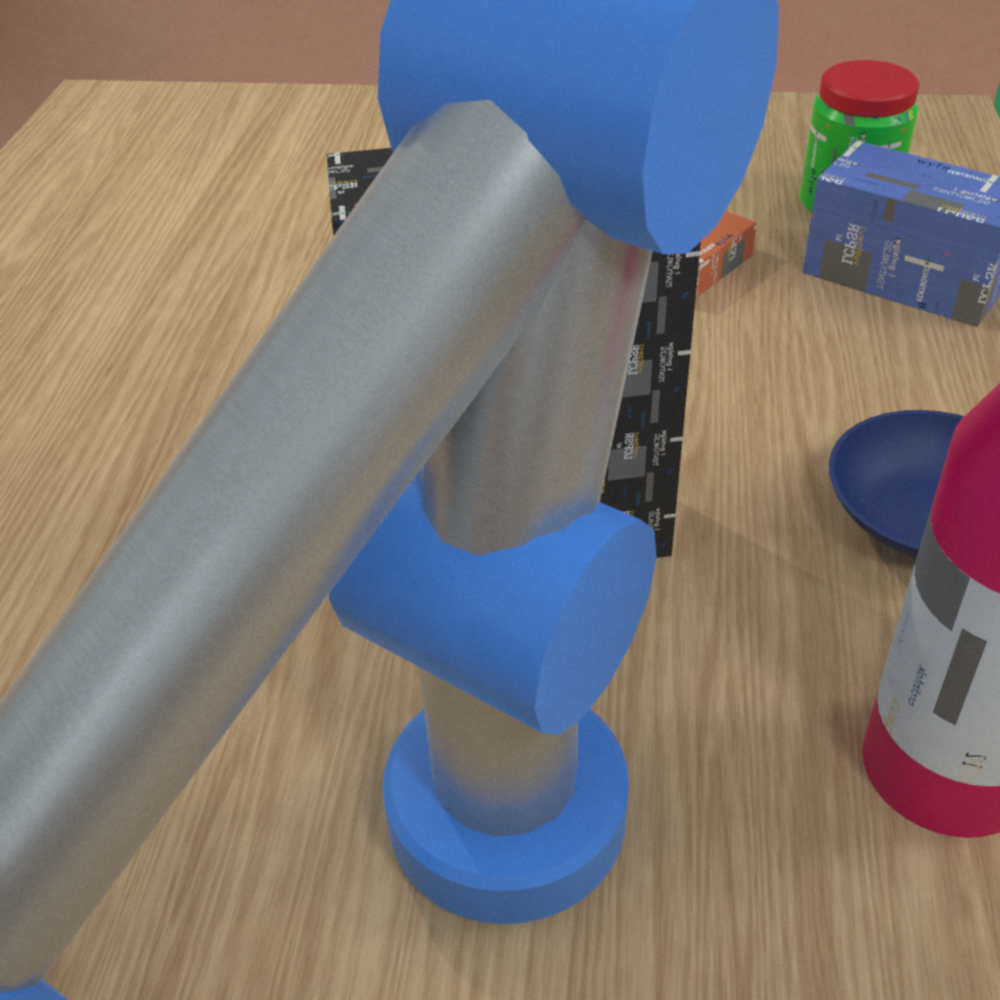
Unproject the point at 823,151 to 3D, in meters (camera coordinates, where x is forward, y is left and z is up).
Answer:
(0.872, -0.238, 0.257)

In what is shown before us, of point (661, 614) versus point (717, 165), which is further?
point (661, 614)

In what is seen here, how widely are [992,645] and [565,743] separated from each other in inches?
6.49

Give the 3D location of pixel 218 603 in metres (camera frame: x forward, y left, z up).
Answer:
(0.337, 0.080, -0.029)

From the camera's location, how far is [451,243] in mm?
324

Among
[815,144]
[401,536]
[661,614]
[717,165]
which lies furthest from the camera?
[815,144]

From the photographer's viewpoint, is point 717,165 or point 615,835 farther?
point 615,835

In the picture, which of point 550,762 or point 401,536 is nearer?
point 401,536

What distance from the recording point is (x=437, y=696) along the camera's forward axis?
1.451 ft

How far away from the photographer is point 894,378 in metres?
0.76

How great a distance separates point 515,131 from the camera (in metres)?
0.32

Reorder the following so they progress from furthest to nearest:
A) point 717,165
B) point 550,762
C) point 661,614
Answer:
point 661,614
point 550,762
point 717,165

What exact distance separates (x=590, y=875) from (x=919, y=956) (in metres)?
0.14

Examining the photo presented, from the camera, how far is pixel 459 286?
32.7 cm

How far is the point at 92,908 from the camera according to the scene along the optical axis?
0.37 m

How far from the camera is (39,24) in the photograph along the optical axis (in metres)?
2.93

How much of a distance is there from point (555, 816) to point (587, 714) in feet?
0.18

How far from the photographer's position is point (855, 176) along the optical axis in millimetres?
802

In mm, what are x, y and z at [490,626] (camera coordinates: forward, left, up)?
(384, 3, -41)

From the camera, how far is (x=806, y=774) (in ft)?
1.79

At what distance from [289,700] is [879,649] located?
0.975 ft

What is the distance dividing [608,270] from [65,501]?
0.46 metres

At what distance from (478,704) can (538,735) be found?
3.2 centimetres
